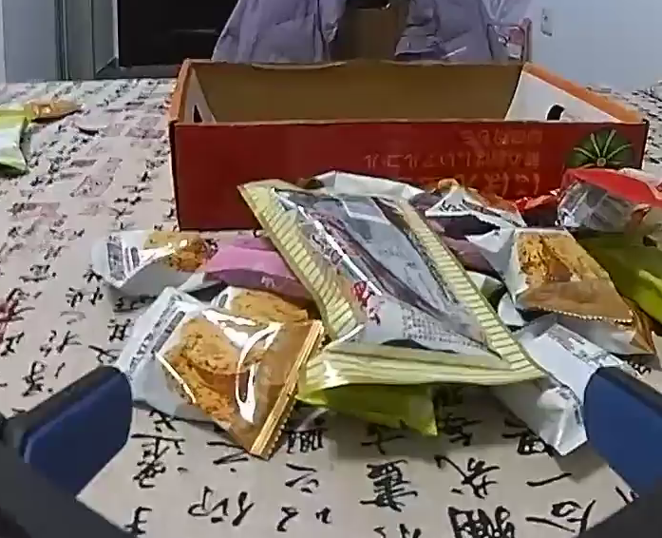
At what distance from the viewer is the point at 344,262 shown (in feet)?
0.956

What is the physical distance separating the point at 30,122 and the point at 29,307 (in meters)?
0.405

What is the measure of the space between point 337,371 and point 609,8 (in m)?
1.761

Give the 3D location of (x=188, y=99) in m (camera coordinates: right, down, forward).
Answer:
(-0.108, -0.126, 0.515)

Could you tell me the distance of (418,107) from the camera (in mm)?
663

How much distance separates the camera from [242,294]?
336mm

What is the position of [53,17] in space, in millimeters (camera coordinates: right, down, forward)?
(-1472, -1286, 3362)

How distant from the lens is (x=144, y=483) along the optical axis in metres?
0.243

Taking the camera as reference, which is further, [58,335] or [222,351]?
[58,335]

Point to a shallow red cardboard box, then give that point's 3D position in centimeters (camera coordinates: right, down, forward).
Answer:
(394,144), at (4.0, -7.7, 43.7)

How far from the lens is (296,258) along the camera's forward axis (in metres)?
0.323

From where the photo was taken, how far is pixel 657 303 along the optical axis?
1.116 ft

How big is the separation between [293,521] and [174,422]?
0.070 m

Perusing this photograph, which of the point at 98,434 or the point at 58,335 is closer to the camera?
the point at 98,434

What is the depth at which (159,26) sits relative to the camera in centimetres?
474.1

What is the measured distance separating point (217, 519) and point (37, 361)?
12.8cm

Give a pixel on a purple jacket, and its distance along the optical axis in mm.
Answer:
[290,2], 1374 mm

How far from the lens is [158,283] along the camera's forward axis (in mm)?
362
